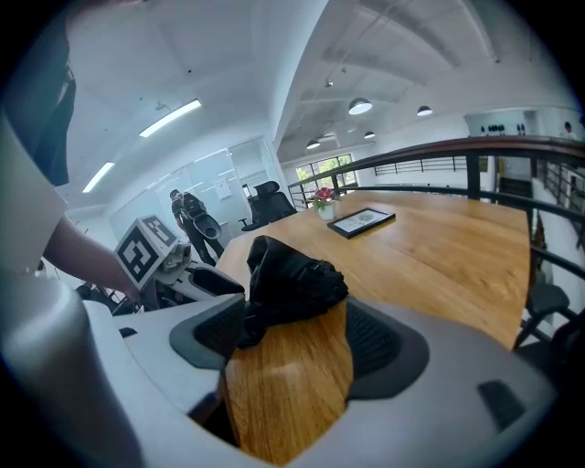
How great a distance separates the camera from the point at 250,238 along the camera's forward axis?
0.758 m

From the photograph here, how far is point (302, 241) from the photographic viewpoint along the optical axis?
0.491 m

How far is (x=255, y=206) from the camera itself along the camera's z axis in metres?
1.514

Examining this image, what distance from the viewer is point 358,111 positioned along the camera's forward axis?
7.168 ft

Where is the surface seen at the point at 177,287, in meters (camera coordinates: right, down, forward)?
(-0.146, 0.071, 0.137)

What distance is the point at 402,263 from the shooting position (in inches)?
9.15

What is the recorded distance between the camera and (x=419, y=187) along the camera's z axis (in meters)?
0.595

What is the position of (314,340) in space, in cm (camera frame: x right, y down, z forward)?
(3.0, 15.6, 16.7)

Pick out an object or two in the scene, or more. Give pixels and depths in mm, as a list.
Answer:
- umbrella [291,281]: 183 mm

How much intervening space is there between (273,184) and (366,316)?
1.712 metres

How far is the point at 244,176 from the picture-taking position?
3494 millimetres

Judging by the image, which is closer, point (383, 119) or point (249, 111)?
point (249, 111)

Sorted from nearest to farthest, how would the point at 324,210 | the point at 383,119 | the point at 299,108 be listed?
the point at 324,210 → the point at 299,108 → the point at 383,119

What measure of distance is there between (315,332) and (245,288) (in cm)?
22.5

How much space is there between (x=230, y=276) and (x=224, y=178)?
3286 millimetres

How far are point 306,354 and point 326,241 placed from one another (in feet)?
1.054

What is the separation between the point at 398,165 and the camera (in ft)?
14.965

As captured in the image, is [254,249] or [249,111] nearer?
[254,249]
